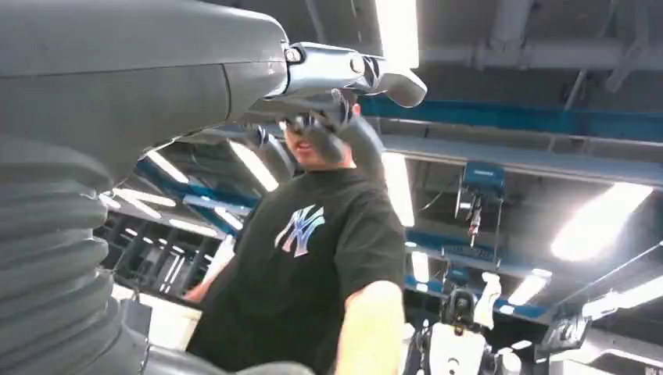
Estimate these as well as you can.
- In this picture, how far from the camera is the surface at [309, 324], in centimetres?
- It's 64.0 centimetres away.
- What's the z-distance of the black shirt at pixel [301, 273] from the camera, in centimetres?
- 65.0 centimetres or so.
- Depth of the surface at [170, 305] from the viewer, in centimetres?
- 56.8 centimetres from the camera.
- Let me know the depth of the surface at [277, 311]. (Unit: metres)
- The depth is 0.644 metres.
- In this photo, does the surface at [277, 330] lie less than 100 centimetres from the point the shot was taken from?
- Yes.
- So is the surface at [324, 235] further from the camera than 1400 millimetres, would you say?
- No.
